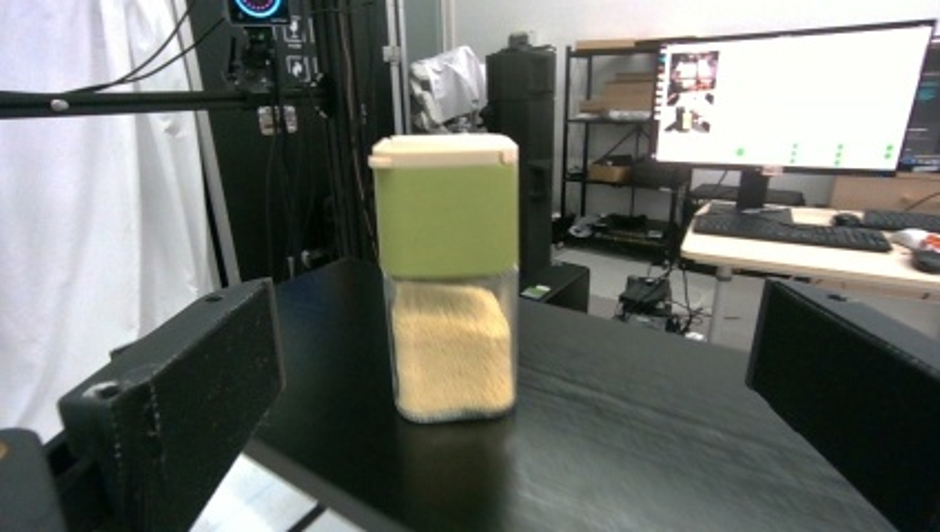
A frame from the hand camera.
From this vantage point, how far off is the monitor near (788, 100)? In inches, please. about 49.5 in
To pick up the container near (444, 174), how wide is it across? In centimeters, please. about 5.6 cm
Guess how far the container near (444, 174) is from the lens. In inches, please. about 7.5 in
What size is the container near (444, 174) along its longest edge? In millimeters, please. about 128 mm
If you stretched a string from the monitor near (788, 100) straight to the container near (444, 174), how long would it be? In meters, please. about 1.418 m
